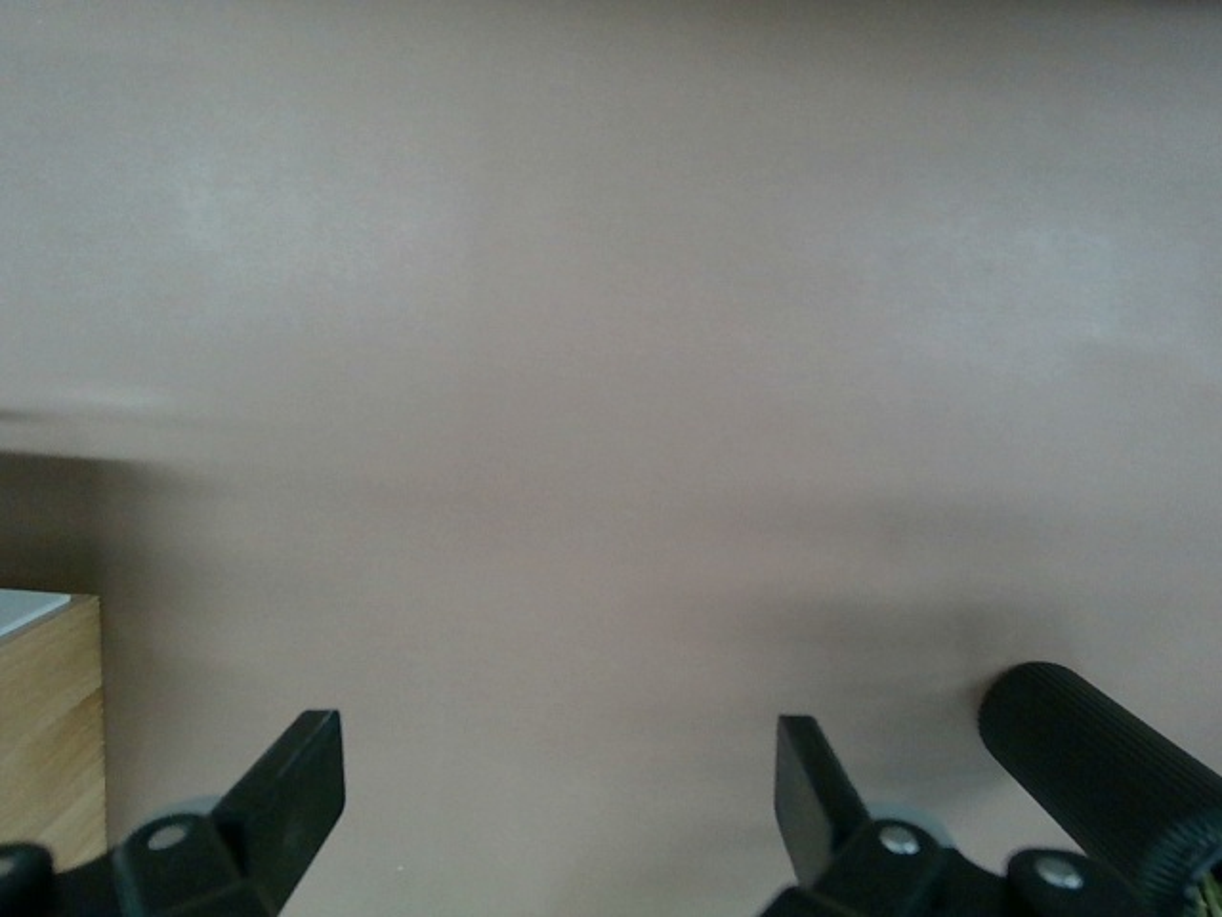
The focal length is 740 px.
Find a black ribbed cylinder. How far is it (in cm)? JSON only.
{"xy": [1131, 793], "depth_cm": 45.1}
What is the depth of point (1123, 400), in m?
0.560
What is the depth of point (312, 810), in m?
0.135
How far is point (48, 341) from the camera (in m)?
0.524
